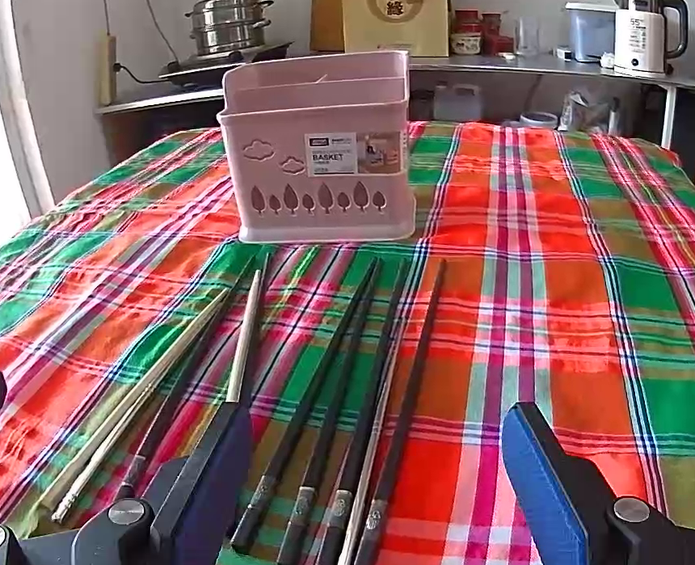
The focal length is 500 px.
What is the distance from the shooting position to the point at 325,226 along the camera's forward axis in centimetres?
39.9

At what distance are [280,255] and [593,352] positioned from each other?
23.9 centimetres

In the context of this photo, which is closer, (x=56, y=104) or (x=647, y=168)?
(x=647, y=168)

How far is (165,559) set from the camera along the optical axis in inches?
2.56

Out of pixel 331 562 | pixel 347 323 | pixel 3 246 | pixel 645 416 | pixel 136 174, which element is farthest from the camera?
pixel 136 174

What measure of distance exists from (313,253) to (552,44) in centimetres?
150.1

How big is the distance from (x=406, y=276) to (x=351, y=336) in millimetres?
73

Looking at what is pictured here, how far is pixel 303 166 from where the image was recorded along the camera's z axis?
1.227ft

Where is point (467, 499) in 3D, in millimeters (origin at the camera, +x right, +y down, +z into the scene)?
(49, 91, 190)

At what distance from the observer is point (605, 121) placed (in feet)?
4.60

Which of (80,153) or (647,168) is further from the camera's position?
(80,153)

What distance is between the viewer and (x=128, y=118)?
1.57 metres

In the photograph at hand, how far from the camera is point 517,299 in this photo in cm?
30.6

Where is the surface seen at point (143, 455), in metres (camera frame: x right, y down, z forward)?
(-0.102, 0.085, 0.222)

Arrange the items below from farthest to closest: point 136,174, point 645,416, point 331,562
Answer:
point 136,174 > point 645,416 > point 331,562

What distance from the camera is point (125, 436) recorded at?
0.24m

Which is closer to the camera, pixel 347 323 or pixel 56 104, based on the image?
pixel 347 323

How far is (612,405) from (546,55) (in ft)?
4.96

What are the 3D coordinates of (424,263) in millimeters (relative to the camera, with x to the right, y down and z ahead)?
(55, -14, 354)

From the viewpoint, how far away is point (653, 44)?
98.4 cm

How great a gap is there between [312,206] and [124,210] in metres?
0.25

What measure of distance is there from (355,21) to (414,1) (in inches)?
7.39

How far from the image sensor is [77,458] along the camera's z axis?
22.0cm
